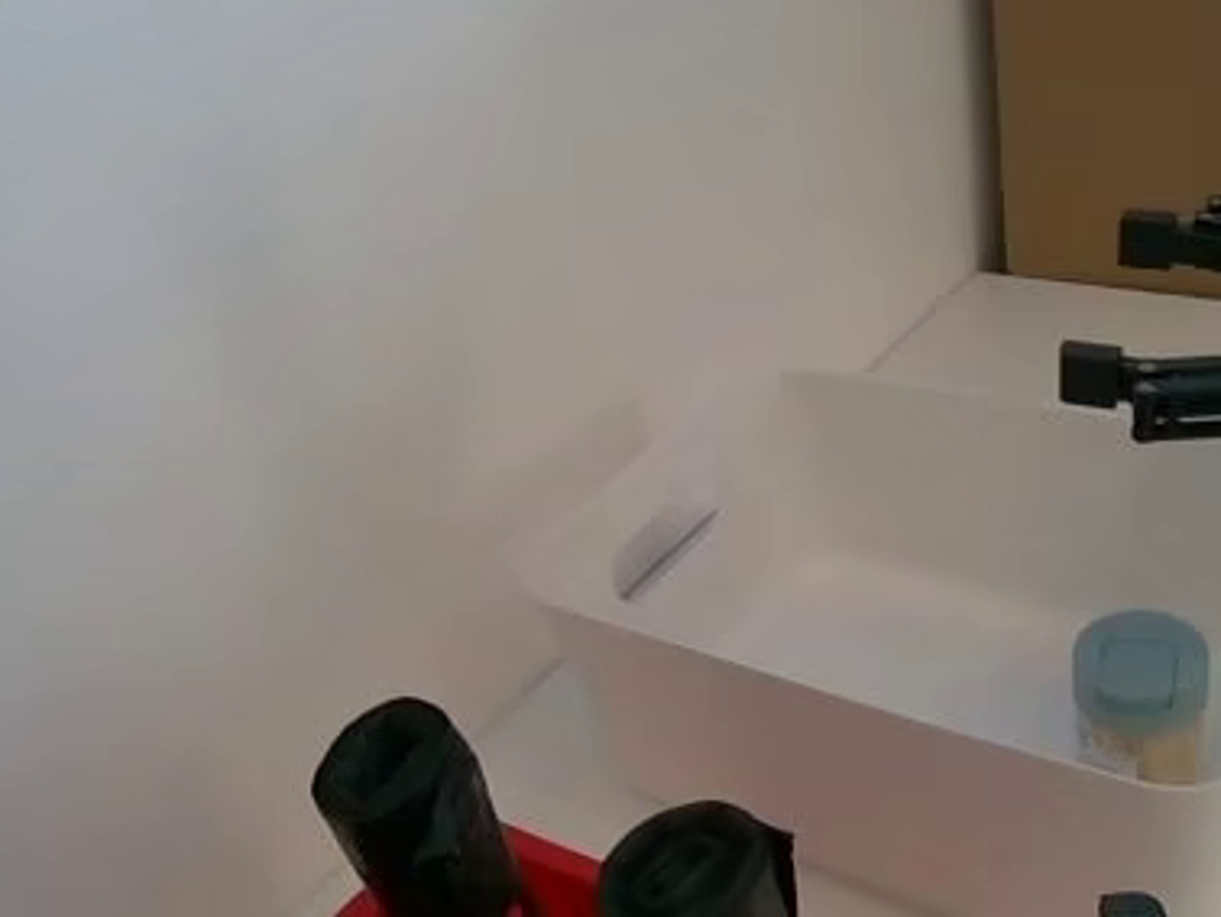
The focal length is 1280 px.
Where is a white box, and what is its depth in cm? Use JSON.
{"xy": [821, 610], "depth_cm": 64.6}
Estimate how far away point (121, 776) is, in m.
0.461
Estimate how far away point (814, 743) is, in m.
0.458
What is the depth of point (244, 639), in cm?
49.5
